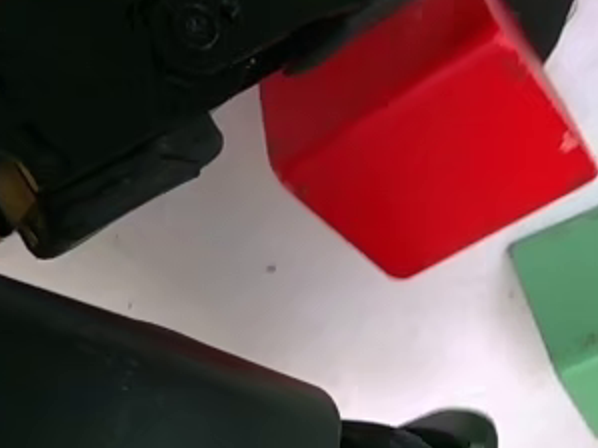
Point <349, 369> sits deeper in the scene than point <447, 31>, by one hundred fifty-four millimetres.
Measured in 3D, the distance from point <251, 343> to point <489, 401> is one hundred six millimetres.
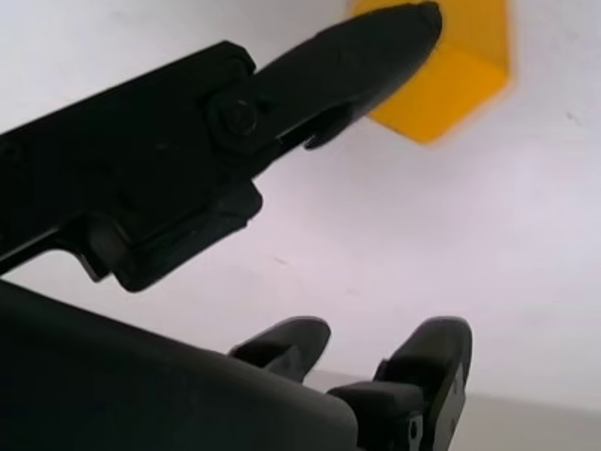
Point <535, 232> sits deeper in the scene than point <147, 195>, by two hundred ninety millimetres.
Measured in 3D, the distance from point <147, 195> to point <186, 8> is two hundred seven millimetres.
